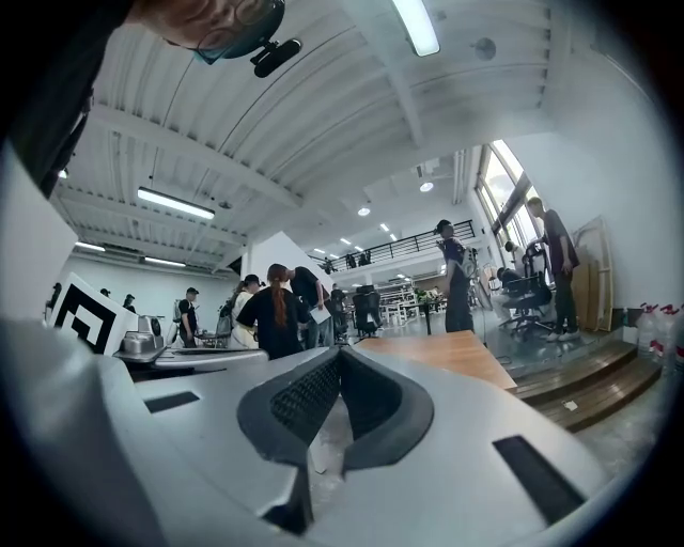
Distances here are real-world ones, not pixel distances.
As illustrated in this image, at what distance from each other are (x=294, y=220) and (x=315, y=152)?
3.906 ft

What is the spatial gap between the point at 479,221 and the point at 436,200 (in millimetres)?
2086

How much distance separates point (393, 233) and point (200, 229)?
24.015 ft

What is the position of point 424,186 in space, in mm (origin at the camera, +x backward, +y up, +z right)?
(-5328, 3202, 3177)

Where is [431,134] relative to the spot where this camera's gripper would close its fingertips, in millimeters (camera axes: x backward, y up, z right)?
(-1280, 1633, 1048)

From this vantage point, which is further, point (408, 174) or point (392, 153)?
point (408, 174)

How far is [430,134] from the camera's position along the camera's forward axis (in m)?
1.392

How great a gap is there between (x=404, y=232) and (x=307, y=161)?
629.4 centimetres

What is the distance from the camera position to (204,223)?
260.5 centimetres

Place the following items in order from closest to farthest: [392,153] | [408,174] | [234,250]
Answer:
[392,153] → [234,250] → [408,174]

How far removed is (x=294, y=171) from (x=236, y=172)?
0.741 meters

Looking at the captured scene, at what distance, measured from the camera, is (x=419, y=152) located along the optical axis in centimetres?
151.2

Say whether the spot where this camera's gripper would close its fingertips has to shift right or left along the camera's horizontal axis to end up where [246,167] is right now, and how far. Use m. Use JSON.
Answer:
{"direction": "left", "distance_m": 1.186}

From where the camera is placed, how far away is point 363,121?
52.27 inches

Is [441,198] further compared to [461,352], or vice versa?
[441,198]

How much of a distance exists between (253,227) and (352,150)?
250.3cm

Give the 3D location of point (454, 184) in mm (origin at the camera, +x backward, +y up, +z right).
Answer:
(-4731, 3134, 4117)

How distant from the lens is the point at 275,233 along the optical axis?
297.9 centimetres

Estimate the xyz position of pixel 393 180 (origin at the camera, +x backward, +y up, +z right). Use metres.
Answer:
(-5.454, 3.414, 1.981)

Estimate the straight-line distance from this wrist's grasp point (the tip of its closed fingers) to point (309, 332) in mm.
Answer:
2246

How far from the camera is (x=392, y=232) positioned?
7.466m

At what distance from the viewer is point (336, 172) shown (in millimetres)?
2036

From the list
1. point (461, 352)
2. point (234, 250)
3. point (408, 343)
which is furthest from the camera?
point (234, 250)

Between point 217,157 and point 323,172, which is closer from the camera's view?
point 217,157

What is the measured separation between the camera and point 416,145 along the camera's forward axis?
58.50 inches

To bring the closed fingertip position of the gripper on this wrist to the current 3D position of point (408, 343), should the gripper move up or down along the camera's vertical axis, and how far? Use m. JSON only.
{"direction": "down", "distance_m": 0.529}

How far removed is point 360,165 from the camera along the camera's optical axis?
1.896m
